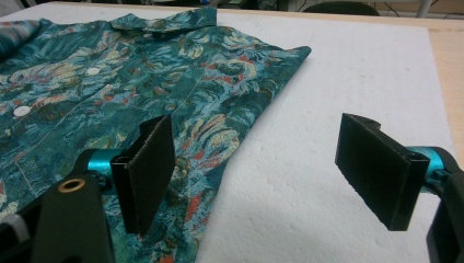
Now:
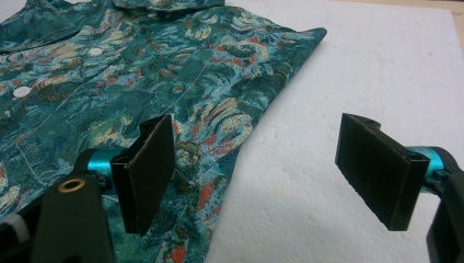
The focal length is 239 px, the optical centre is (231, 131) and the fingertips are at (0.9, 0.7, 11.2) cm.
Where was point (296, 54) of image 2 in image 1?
[281, 72]
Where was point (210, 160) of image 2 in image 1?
[198, 174]
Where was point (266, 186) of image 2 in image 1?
[251, 198]
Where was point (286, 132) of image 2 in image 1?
[271, 145]
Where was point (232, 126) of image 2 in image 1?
[220, 141]
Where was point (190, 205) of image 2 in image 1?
[179, 216]
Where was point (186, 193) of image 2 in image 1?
[175, 205]
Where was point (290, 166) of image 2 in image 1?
[274, 177]
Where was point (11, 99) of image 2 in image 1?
[12, 118]
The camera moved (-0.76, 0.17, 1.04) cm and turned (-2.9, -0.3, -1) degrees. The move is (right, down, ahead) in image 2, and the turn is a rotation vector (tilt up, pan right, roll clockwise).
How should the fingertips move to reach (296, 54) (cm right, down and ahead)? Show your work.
Match in image 1: (281, 72)
Lens distortion: small
Corrected for the turn = (281, 72) rotated by (2.9, 0.3, 1) degrees = (284, 60)
Parallax in x = 284 − 296 = -12 px
Pixels from centre = 284 − 231 = 53 px
Depth = (focal length × move right − pixels from centre × move ahead) ÷ parallax = (239 × (-0.76) − 53 × 1.04) ÷ (-12) = (-181.64 − 55.12) ÷ (-12) = -236.76 ÷ (-12) = 19.7 cm
Right of the camera = (x − centre x) × depth ÷ focal length = (296 − 231) × 19.7 ÷ 239 = 5.4 cm
Down from the camera = (y − centre y) × depth ÷ focal length = (54 − 131) × 19.7 ÷ 239 = -6.3 cm
From the fingertips = (right, down, depth) − fingertips = (5.4, -6.3, 19.7) − (0.9, 0.7, 11.2) = (4.5, -7.0, 8.5) cm
Between the fingers? no
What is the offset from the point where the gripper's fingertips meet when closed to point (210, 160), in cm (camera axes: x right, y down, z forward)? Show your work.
Match in image 1: (198, 174)
Lens distortion: small
Corrected for the turn = (198, 174) rotated by (2.9, 0.3, 1) degrees = (199, 161)
Parallax in x = 199 − 210 = -11 px
Pixels from centre = 199 − 231 = -32 px
Depth = (focal length × move right − pixels from centre × move ahead) ÷ parallax = (239 × (-0.76) − (-32) × 1.04) ÷ (-11) = (-181.64 − (-33.28)) ÷ (-11) = -148.36 ÷ (-11) = 13.5 cm
Right of the camera = (x − centre x) × depth ÷ focal length = (210 − 231) × 13.5 ÷ 239 = -1.2 cm
Down from the camera = (y − centre y) × depth ÷ focal length = (160 − 131) × 13.5 ÷ 239 = 1.6 cm
From the fingertips = (right, down, depth) − fingertips = (-1.2, 1.6, 13.5) − (0.9, 0.7, 11.2) = (-2.1, 0.9, 2.3) cm
Between the fingers? no
